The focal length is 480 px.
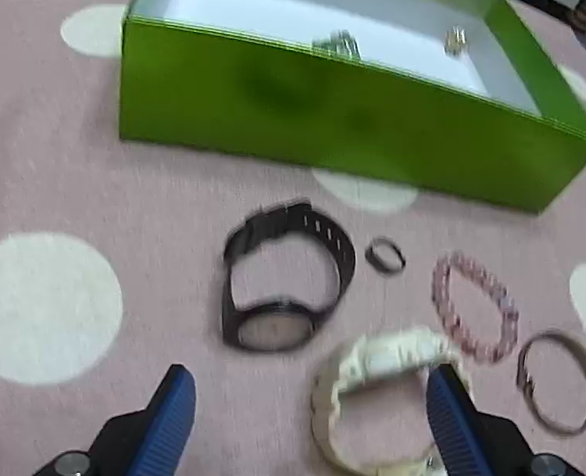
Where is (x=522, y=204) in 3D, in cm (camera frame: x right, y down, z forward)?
(15.1, -2.3, 29.2)

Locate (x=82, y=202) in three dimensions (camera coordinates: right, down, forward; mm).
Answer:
(-99, -17, 211)

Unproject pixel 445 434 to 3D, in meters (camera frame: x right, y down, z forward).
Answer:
(0.035, 0.045, 0.100)

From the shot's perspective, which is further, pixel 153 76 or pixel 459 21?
pixel 459 21

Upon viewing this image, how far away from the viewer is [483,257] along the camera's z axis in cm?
26.3

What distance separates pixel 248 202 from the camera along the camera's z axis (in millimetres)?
238

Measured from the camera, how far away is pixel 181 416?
0.107 meters

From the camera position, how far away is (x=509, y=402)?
8.34 inches

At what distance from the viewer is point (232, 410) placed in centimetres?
17.7

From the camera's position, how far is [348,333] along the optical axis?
0.693ft

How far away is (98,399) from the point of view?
16.4cm

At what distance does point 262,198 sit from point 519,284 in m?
0.157

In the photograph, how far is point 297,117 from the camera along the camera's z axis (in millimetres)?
232

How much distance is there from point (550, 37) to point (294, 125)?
524 mm

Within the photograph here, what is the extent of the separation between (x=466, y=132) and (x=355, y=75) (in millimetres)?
73

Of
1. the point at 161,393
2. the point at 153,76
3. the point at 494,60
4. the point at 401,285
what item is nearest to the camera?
the point at 161,393

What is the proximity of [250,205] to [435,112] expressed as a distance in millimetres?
104

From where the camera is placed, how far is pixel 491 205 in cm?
29.3

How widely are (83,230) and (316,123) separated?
0.404ft

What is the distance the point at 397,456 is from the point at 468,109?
0.169 m

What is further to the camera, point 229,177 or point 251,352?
point 229,177

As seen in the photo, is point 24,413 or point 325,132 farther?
point 325,132

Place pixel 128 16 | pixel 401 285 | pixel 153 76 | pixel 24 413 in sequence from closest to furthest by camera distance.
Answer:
pixel 24 413 → pixel 128 16 → pixel 153 76 → pixel 401 285
